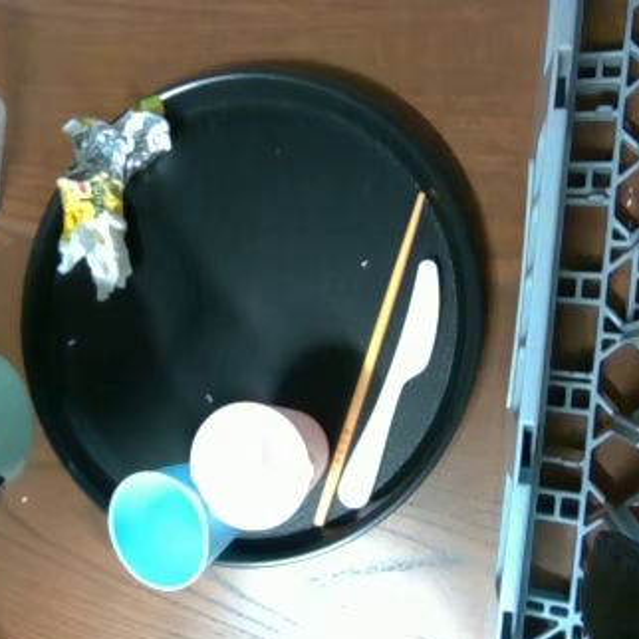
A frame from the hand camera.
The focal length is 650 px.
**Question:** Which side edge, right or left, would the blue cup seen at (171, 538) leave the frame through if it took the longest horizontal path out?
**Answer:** right

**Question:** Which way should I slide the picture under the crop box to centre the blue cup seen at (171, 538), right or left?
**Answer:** right

